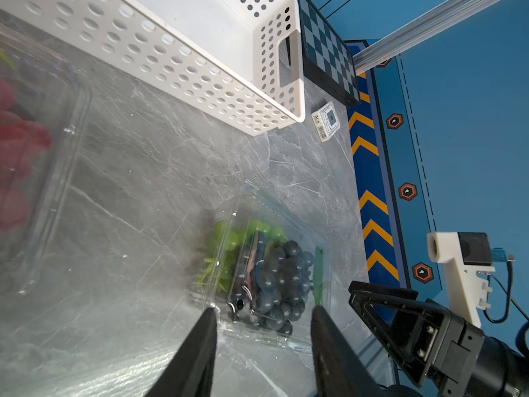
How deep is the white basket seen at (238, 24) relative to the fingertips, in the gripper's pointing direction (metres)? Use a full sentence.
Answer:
The white basket seen at (238, 24) lies ahead of the gripper tips, along the gripper axis, by 0.368 metres.
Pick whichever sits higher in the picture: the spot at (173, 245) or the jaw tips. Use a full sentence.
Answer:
In the picture, the spot at (173, 245) appears higher than the jaw tips.
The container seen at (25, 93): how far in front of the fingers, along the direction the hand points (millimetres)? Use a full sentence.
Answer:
Looking down the gripper's axis, the fingertips are behind the container seen at (25, 93) by 113 millimetres.
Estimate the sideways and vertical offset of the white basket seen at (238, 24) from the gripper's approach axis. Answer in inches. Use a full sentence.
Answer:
To center the white basket seen at (238, 24) on the tool axis, the gripper moves 1.7 inches to the left and 5.7 inches up.
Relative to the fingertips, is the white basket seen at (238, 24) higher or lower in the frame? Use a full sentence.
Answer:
In the frame, the white basket seen at (238, 24) appears higher than the fingertips.
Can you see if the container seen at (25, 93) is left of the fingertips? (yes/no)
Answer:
yes
